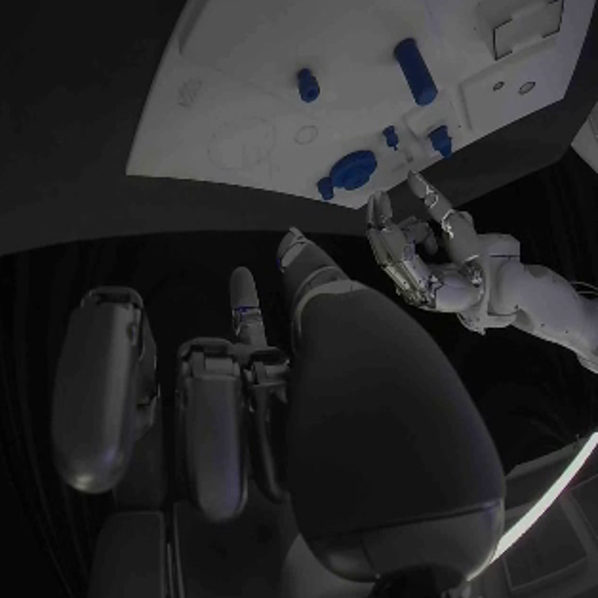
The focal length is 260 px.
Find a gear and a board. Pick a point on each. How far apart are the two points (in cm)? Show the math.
Gear: pixel (355, 170), depth ≈ 28.6 cm
Board: pixel (254, 54), depth ≈ 11.5 cm
Difference in the image plane ≈ 9.3 cm
Depth difference = 28.6 − 11.5 = 17.1 cm
Total distance = √(difference in the image plane² + depth difference²) = √(9.3² + 17.1²) = 19.5 cm
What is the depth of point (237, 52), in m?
0.110
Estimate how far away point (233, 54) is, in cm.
11.1
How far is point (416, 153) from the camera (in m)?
0.315
